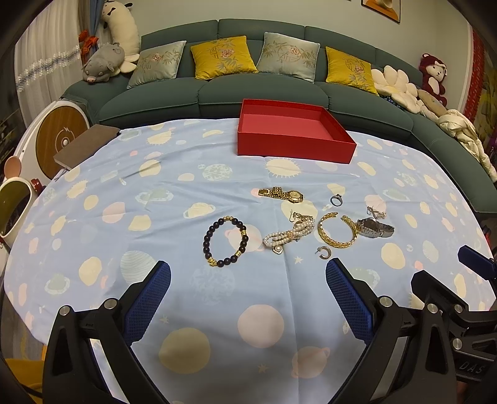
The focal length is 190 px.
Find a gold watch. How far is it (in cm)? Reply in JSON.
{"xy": [276, 192], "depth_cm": 29.3}
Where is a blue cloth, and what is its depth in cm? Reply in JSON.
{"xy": [257, 328], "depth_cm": 16.4}
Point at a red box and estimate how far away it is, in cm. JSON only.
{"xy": [271, 128], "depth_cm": 45.4}
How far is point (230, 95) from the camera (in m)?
0.860
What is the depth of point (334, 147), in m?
0.337
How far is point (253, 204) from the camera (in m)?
0.278
